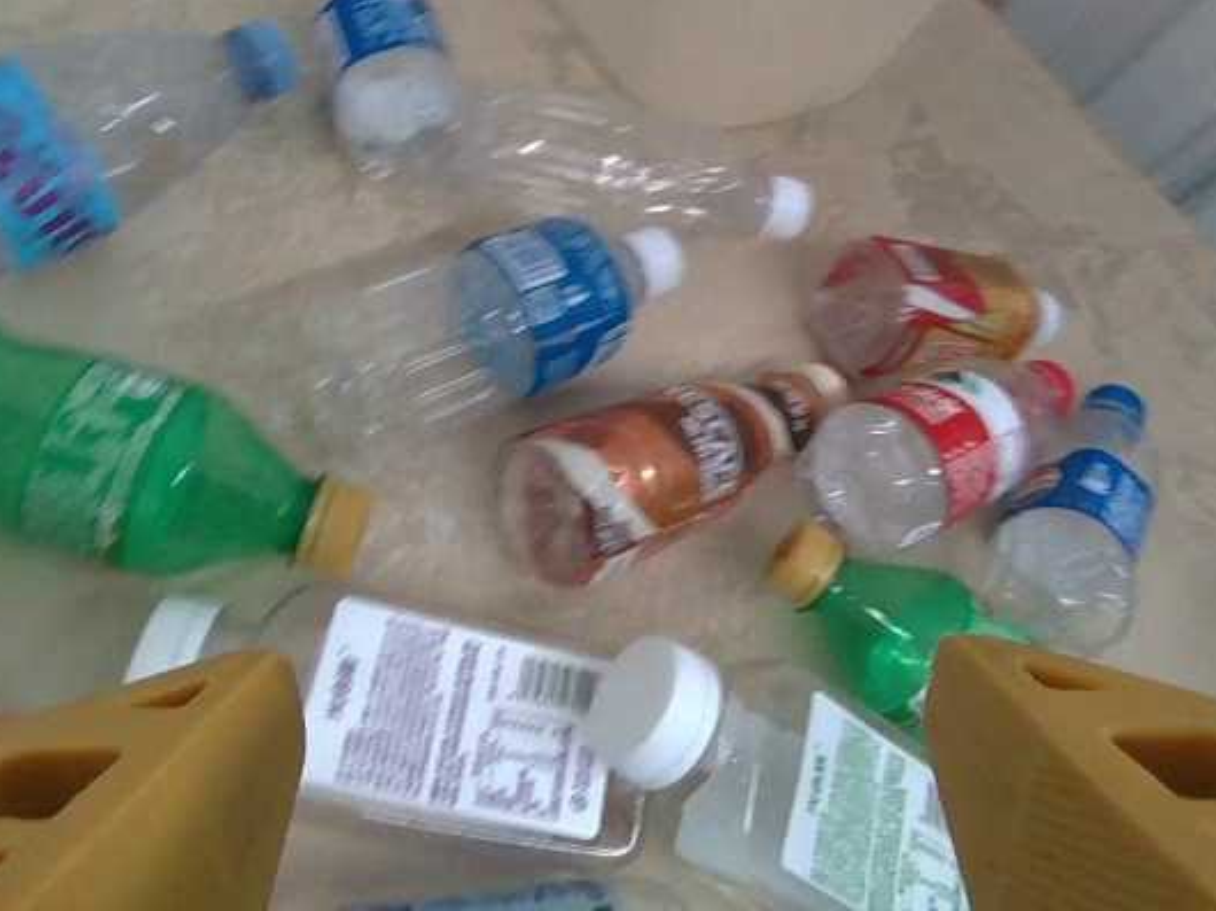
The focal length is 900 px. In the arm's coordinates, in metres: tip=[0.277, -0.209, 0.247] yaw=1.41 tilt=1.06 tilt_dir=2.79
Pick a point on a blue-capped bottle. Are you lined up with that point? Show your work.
Blue-capped bottle: pixel (19, 159)
Spot straight below the gripper: (357, 838)
Gap right in the image: about -0.149 m
Gap up in the image: about 0.194 m
Image right, in the arm's axes = (cos(yaw), sin(yaw)) = (cos(1.41), sin(1.41)) = (0.160, 0.987)
Image up, in the arm's axes = (-sin(yaw), cos(yaw)) = (-0.987, 0.160)
Move = gap right * image right + gap up * image up = -0.149 * (0.160, 0.987) + 0.194 * (-0.987, 0.160) = (-0.215, -0.116) m
New position = tip + move = (0.277, -0.209) + (-0.215, -0.116) = (0.062, -0.325) m
Length of the move = sqrt((-0.215)^2 + (-0.116)^2) = 0.244 m
Lined up (within 0.02 m)? 0.244 >= 0.02, so no
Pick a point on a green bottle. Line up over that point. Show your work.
Green bottle: pixel (115, 462)
Spot straight below the gripper: (357, 838)
Gap right in the image: about -0.088 m
Gap up in the image: about 0.087 m
Image right, in the arm's axes = (cos(yaw), sin(yaw)) = (cos(1.41), sin(1.41)) = (0.160, 0.987)
Image up, in the arm's axes = (-sin(yaw), cos(yaw)) = (-0.987, 0.160)
Move = gap right * image right + gap up * image up = -0.088 * (0.160, 0.987) + 0.087 * (-0.987, 0.160) = (-0.100, -0.073) m
New position = tip + move = (0.277, -0.209) + (-0.100, -0.073) = (0.177, -0.282) m
Length of the move = sqrt((-0.100)^2 + (-0.073)^2) = 0.124 m
Lined up before moving (within 0.02 m)? 0.124 >= 0.02, so no
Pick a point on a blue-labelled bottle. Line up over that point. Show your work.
Blue-labelled bottle: pixel (382, 40)
Spot straight below the gripper: (357, 838)
Gap right in the image: about -0.042 m (as if seen from straight overhead; perspective puts the point's pixel right of the landing spot)
Gap up in the image: about 0.288 m
Image right, in the arm's axes = (cos(yaw), sin(yaw)) = (cos(1.41), sin(1.41)) = (0.160, 0.987)
Image up, in the arm's axes = (-sin(yaw), cos(yaw)) = (-0.987, 0.160)
Move = gap right * image right + gap up * image up = -0.042 * (0.160, 0.987) + 0.288 * (-0.987, 0.160) = (-0.291, 0.005) m
New position = tip + move = (0.277, -0.209) + (-0.291, 0.005) = (-0.014, -0.204) m
Length of the move = sqrt((-0.291)^2 + 0.005^2) = 0.291 m
Lined up before moving (within 0.02 m)? 0.291 >= 0.02, so no
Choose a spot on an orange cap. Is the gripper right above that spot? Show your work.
Orange cap: pixel (804, 565)
Spot straight below the gripper: (357, 838)
Gap right in the image: about 0.144 m
Gap up in the image: about 0.092 m
Image right, in the arm's axes = (cos(yaw), sin(yaw)) = (cos(1.41), sin(1.41)) = (0.160, 0.987)
Image up, in the arm's axes = (-sin(yaw), cos(yaw)) = (-0.987, 0.160)
Move = gap right * image right + gap up * image up = 0.144 * (0.160, 0.987) + 0.092 * (-0.987, 0.160) = (-0.068, 0.157) m
New position = tip + move = (0.277, -0.209) + (-0.068, 0.157) = (0.209, -0.052) m
Length of the move = sqrt((-0.068)^2 + 0.157^2) = 0.171 m
Lined up (within 0.02 m)? 0.171 >= 0.02, so no
